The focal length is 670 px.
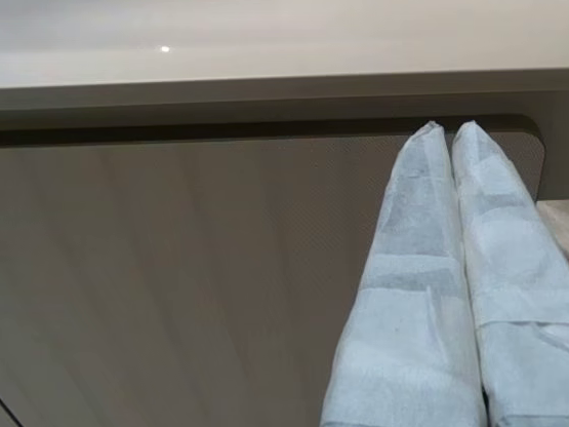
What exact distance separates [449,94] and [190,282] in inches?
8.47

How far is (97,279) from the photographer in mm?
461

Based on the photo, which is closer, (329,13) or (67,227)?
(329,13)

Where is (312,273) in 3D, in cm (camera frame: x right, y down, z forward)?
(2.0, 3.9, 44.0)

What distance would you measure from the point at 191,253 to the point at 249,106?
0.117m

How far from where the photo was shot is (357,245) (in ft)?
1.371

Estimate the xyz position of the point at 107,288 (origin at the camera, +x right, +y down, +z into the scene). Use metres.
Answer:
(-0.114, 0.049, 0.467)

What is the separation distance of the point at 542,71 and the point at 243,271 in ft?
0.743

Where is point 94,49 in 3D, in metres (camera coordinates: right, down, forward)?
(-0.102, -0.091, 0.381)

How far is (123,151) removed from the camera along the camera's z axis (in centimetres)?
37.8

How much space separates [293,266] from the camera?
43.6 centimetres

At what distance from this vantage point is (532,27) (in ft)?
1.161

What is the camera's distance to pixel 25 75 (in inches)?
14.54

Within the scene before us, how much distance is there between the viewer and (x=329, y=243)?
41.8 cm

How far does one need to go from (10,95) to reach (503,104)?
26.1 centimetres

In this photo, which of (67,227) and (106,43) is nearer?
(106,43)

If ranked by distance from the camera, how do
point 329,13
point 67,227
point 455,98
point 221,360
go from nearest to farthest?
point 455,98, point 329,13, point 67,227, point 221,360

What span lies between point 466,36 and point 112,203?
0.227m

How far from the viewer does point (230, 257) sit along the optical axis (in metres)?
0.433

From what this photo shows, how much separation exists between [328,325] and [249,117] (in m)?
0.183

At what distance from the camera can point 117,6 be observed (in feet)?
1.369

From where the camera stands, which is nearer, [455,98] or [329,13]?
[455,98]

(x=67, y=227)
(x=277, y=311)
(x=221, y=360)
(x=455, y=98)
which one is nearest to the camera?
(x=455, y=98)
